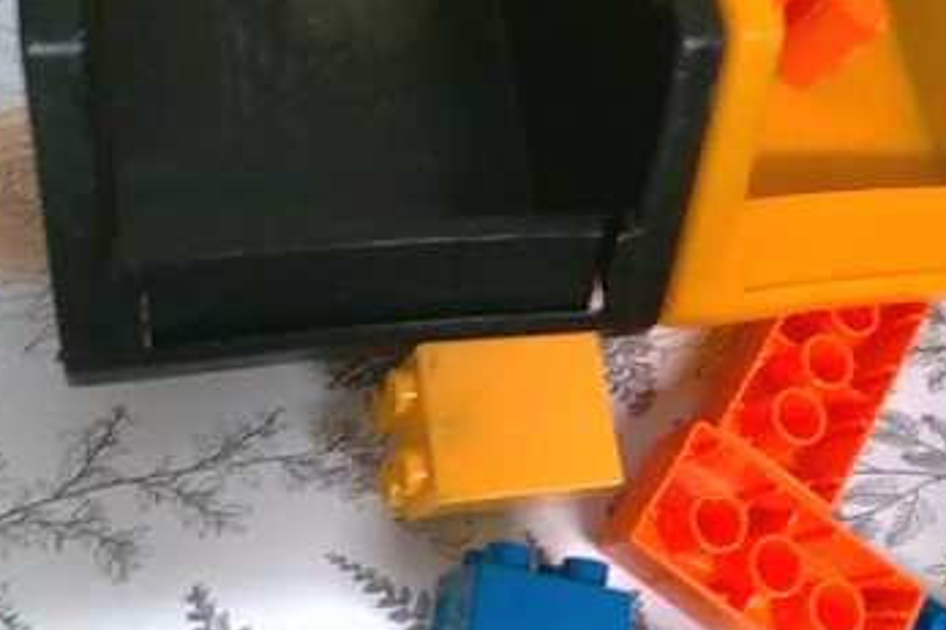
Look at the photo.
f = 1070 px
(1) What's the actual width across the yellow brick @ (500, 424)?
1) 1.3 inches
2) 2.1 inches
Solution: 1
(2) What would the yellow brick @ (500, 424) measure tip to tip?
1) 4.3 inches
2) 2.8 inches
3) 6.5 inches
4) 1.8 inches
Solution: 4
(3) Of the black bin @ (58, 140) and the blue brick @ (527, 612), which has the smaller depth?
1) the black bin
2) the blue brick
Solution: 1
